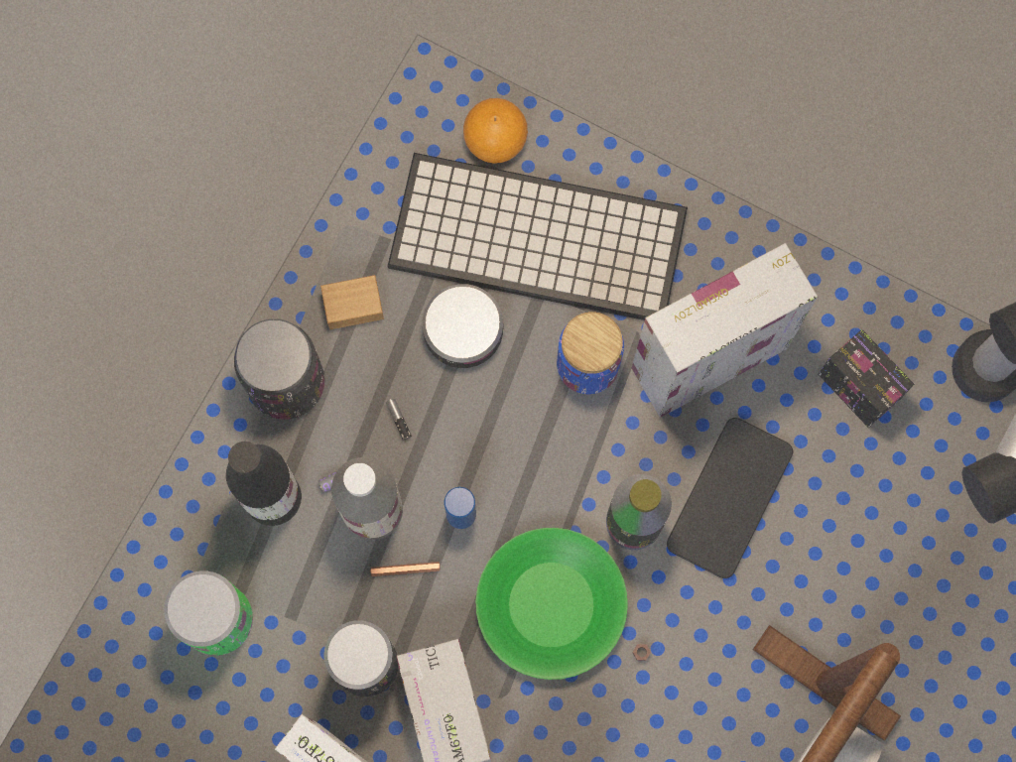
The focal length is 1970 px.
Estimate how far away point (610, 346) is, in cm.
198.2
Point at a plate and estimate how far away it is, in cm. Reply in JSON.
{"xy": [552, 603], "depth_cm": 202.6}
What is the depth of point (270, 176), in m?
3.119
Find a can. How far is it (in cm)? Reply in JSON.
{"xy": [361, 658], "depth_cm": 189.6}
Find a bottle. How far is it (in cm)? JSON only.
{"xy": [367, 498], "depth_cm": 188.8}
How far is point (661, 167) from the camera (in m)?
2.134
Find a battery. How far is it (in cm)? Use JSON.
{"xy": [398, 419], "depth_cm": 206.1}
